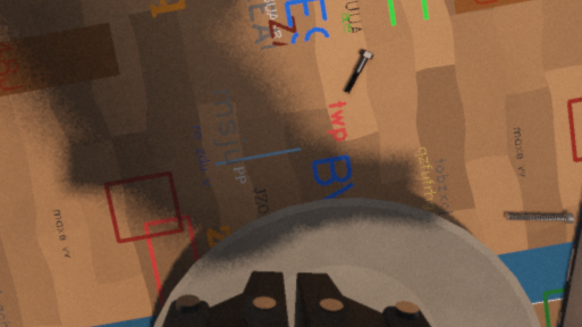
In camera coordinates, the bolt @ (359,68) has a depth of 19 cm.
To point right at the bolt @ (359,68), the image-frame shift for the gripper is up.
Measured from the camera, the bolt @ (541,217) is 20 cm away.
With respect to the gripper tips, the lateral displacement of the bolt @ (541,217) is 11 cm to the right.
